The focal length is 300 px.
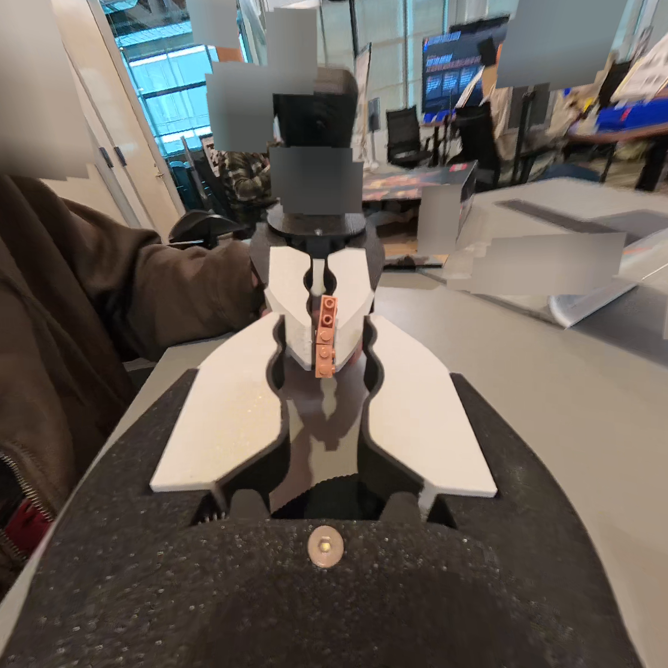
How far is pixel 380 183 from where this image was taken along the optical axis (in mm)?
608

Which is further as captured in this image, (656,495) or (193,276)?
(193,276)

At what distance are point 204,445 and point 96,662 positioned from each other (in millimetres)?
36

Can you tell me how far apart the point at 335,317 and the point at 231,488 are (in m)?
0.111

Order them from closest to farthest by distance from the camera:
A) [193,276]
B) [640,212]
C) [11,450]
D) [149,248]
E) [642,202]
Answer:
1. [11,450]
2. [193,276]
3. [149,248]
4. [640,212]
5. [642,202]

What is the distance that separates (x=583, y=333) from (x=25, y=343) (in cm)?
46.1

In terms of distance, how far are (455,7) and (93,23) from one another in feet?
17.720

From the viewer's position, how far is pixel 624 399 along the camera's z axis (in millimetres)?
212

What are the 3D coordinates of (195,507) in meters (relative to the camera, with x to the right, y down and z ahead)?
(-0.027, 0.034, 0.057)

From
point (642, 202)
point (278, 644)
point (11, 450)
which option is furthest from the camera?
point (642, 202)

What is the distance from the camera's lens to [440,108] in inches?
193.89

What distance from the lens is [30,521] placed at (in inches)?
7.95

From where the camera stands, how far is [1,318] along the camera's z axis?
0.221 m

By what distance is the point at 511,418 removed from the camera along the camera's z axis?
8.41 inches

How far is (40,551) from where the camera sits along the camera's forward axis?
18.2cm

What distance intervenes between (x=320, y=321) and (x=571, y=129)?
2770 millimetres

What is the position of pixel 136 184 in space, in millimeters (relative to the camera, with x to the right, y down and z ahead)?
(-2008, -1520, 3018)

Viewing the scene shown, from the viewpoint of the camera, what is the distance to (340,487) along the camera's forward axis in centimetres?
19.0

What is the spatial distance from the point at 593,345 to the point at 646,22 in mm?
7724

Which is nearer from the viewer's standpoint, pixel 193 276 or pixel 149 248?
pixel 193 276

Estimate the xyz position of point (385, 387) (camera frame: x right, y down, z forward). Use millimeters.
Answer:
(15, 16, 88)

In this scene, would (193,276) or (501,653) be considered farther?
(193,276)

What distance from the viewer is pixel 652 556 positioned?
0.468ft
